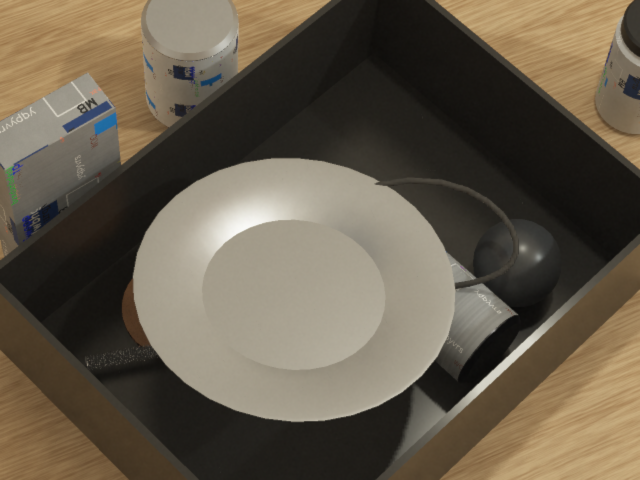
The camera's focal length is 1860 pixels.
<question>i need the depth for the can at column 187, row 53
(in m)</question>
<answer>Depth: 1.39 metres.</answer>
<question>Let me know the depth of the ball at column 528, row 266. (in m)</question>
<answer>Close to 1.37 metres.</answer>
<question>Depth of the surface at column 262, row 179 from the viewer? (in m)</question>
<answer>Somewhere near 1.37 metres.</answer>
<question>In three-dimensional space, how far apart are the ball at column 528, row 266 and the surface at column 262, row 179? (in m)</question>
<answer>roughly 0.21 metres</answer>
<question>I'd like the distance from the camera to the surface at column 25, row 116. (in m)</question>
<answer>Somewhere near 1.28 metres.</answer>
